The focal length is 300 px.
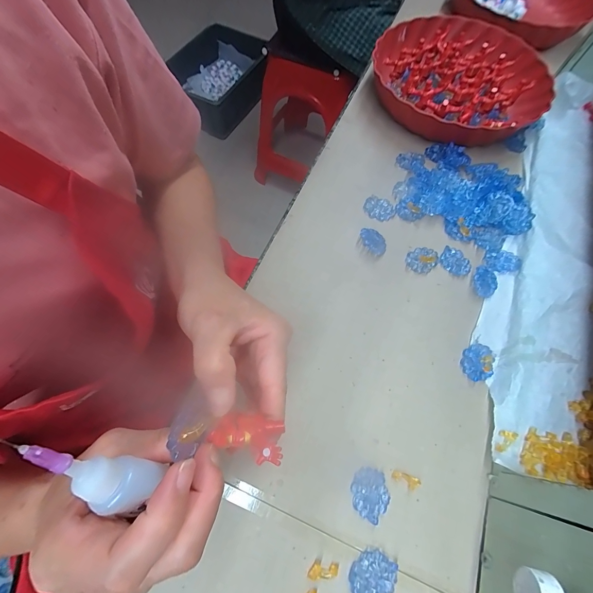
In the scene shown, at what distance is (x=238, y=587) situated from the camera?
22.9cm

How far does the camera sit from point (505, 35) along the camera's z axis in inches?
17.04

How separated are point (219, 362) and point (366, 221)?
0.277 metres

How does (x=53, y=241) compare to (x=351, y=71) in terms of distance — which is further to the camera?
(x=351, y=71)

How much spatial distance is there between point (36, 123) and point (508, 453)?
40.4 cm

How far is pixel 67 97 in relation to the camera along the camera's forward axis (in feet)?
0.519

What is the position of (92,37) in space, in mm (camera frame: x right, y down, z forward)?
(-111, -140, 162)

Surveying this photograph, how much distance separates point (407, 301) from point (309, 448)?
181mm

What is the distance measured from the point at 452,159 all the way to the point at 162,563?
0.478m

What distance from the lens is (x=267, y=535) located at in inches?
9.46

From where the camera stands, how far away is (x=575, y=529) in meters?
0.182

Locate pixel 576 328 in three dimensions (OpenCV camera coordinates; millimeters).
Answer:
(282, 32, 301)

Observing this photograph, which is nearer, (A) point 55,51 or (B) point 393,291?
(A) point 55,51

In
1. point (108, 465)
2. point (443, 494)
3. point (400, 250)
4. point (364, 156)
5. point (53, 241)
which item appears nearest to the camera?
point (108, 465)

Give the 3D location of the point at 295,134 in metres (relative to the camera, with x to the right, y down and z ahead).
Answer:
(-0.004, -0.813, 1.496)

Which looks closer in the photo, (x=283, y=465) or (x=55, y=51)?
(x=55, y=51)

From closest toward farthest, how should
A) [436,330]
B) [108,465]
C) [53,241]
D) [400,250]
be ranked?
[108,465]
[53,241]
[436,330]
[400,250]

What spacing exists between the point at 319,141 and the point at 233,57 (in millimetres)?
667

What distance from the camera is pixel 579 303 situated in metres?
0.310

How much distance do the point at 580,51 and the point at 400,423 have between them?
0.545 m

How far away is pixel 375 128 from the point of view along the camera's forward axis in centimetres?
45.0

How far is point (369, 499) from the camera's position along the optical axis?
252 millimetres

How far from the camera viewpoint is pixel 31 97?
0.481ft
